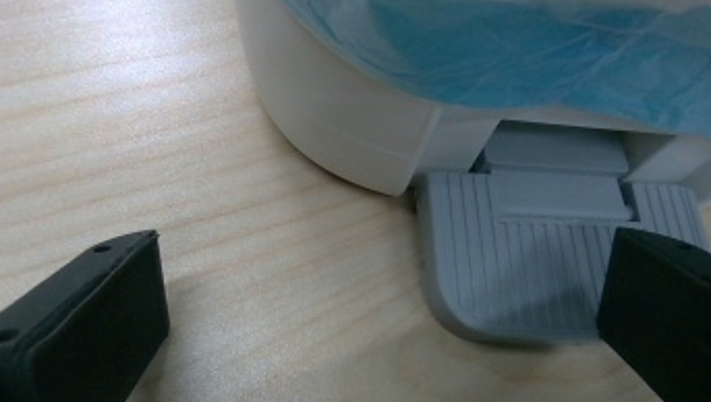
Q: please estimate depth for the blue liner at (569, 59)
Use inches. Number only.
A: 2.6
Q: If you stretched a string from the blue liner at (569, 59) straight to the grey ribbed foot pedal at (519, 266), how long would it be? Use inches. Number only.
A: 1.7
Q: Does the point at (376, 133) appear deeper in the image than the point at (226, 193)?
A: no
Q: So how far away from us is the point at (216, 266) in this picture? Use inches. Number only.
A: 4.2
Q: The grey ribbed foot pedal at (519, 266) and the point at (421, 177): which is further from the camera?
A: point at (421, 177)
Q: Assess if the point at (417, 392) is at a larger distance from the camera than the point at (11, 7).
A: no
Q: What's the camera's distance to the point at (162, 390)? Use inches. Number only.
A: 3.6
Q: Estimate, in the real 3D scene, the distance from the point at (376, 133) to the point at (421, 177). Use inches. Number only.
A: 0.9
